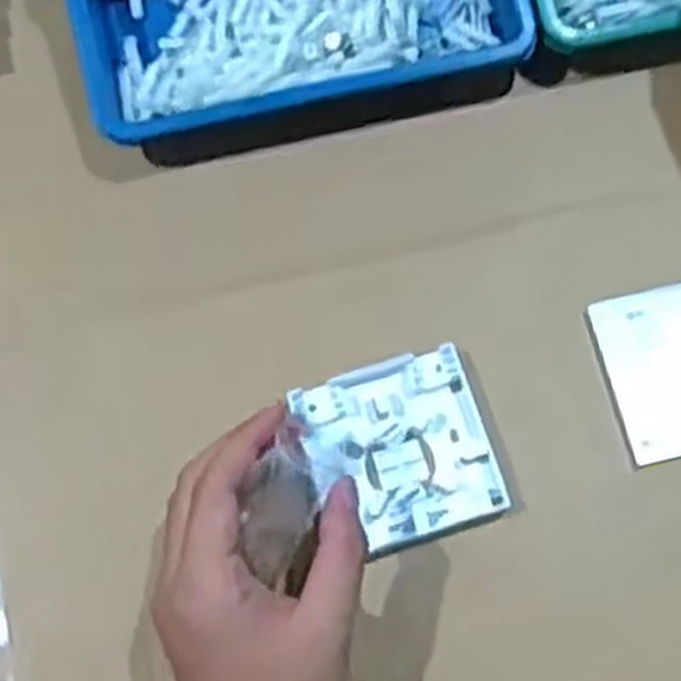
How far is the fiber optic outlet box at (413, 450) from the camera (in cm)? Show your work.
Edge pixels: (368, 366), (428, 542)
Actual span ≈ 9.0 cm
Span in pixels = sqrt((428 - 368)^2 + (542 - 366)^2) = 186 px
Focal length ≈ 1080 px
Depth = focal length * actual span / span in pixels = 1080 * 9.0 / 186 = 52.3 cm
